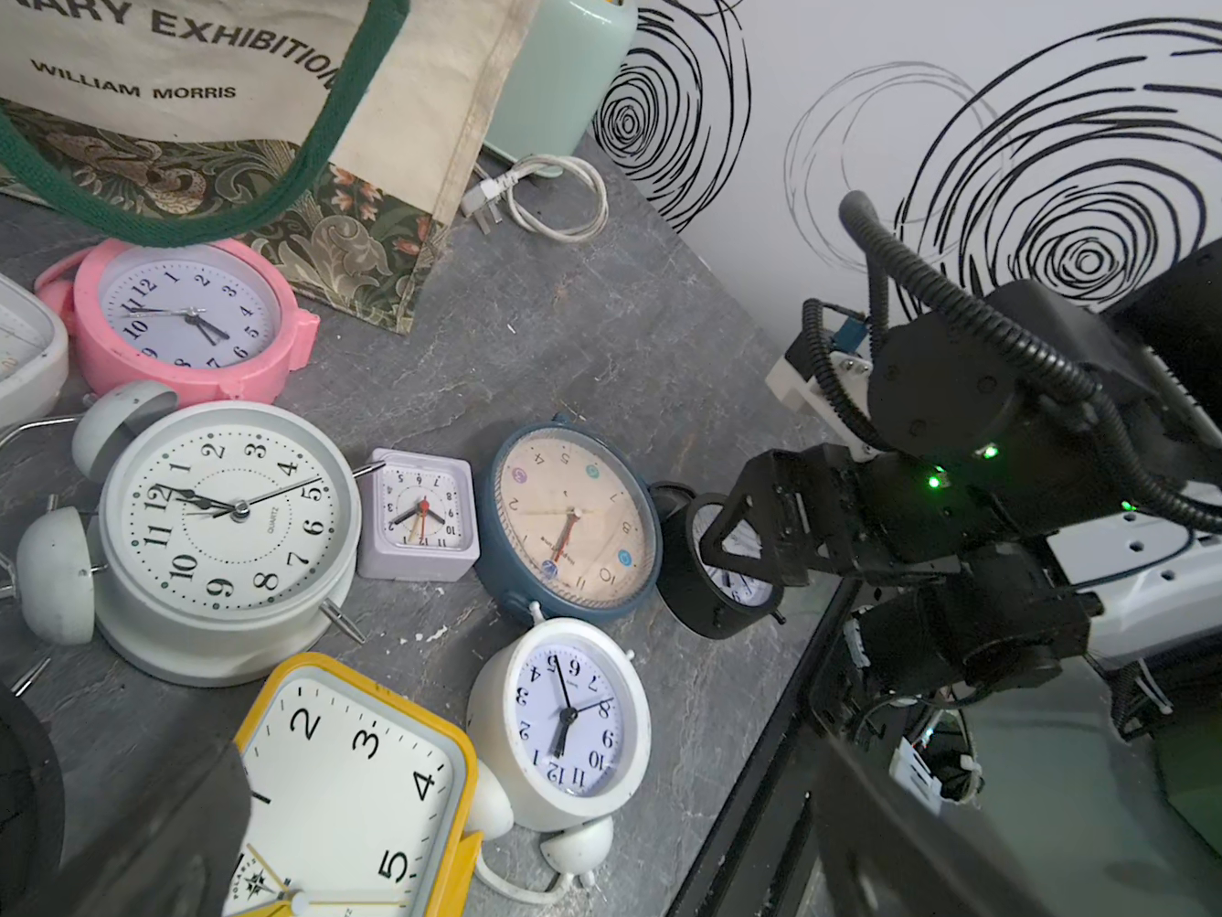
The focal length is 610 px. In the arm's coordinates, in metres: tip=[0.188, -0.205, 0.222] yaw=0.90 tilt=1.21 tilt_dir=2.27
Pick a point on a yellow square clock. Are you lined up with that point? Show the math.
Yellow square clock: pixel (354, 809)
Going straight down, the gripper lands at: (288, 878)
Error right in the image ≈ 0.021 m
Error up in the image ≈ 0.022 m
Image right, in the arm's axes = (cos(yaw), sin(yaw)) = (cos(0.90), sin(0.90)) = (0.622, 0.783)
Image up, in the arm's axes = (-sin(yaw), cos(yaw)) = (-0.783, 0.622)
Move = error right × image right + error up × image up = 0.021 × (0.622, 0.783) + 0.022 × (-0.783, 0.622) = (-0.004, 0.030) m
Goal = tip + move = (0.188, -0.205) + (-0.004, 0.030) = (0.184, -0.175) m
Length of the move = √((-0.004)² + 0.030²) = 0.030 m
Lined up (within 0.02 m)? 0.030 ≥ 0.02, so no
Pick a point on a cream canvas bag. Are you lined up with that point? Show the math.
Cream canvas bag: pixel (190, 23)
Going straight down, the gripper lands at: (288, 878)
Error right in the image ≈ -0.130 m
Error up in the image ≈ 0.261 m
Image right, in the arm's axes = (cos(yaw), sin(yaw)) = (cos(0.90), sin(0.90)) = (0.622, 0.783)
Image up, in the arm's axes = (-sin(yaw), cos(yaw)) = (-0.783, 0.622)
Move = error right × image right + error up × image up = -0.130 × (0.622, 0.783) + 0.261 × (-0.783, 0.622) = (-0.285, 0.061) m
Goal = tip + move = (0.188, -0.205) + (-0.285, 0.061) = (-0.097, -0.144) m
Length of the move = √((-0.285)² + 0.061²) = 0.291 m
Lined up (within 0.02 m)? 0.291 ≥ 0.02, so no
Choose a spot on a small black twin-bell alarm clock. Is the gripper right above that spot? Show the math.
Small black twin-bell alarm clock: pixel (715, 574)
Going straight down, the gripper lands at: (288, 878)
Error right in the image ≈ 0.227 m
Error up in the image ≈ 0.158 m
Image right, in the arm's axes = (cos(yaw), sin(yaw)) = (cos(0.90), sin(0.90)) = (0.622, 0.783)
Image up, in the arm's axes = (-sin(yaw), cos(yaw)) = (-0.783, 0.622)
Move = error right × image right + error up × image up = 0.227 × (0.622, 0.783) + 0.158 × (-0.783, 0.622) = (0.017, 0.276) m
Goal = tip + move = (0.188, -0.205) + (0.017, 0.276) = (0.205, 0.071) m
Length of the move = √(0.017² + 0.276²) = 0.277 m
Lined up (within 0.02 m)? 0.277 ≥ 0.02, so no
